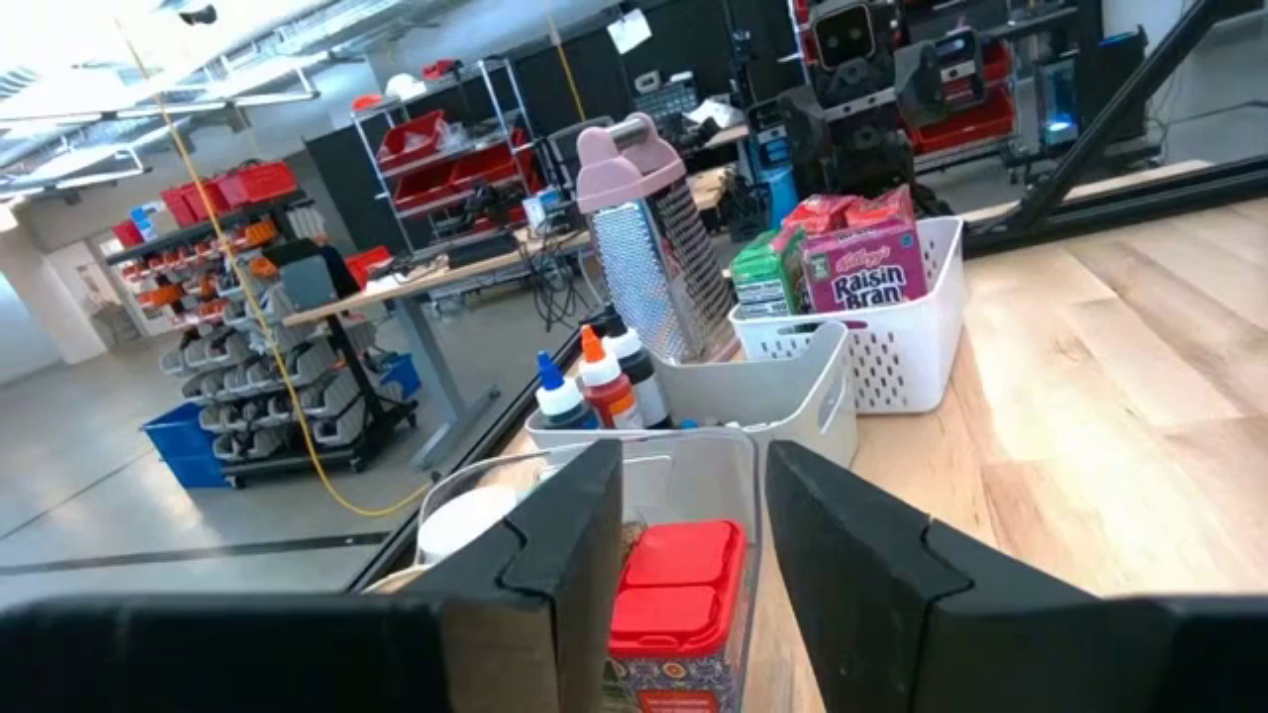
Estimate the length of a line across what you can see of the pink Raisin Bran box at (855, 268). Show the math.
Actual span ≈ 7.8 cm
Endpoints: (804, 277), (920, 257)
Span in the image = √((920 − 804)² + (277 − 257)²) = 118 px
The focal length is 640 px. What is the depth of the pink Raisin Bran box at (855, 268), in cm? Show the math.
Depth = focal length × actual span / span in the image = 640 × 7.8 / 118 = 42.3 cm
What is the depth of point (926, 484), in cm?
37.5
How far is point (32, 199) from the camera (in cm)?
463.3
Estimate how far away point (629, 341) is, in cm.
48.4
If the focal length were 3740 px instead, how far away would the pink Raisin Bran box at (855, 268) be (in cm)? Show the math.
Depth = focal length × actual span / span in the image = 3740 × 7.8 / 118 = 247.2 cm
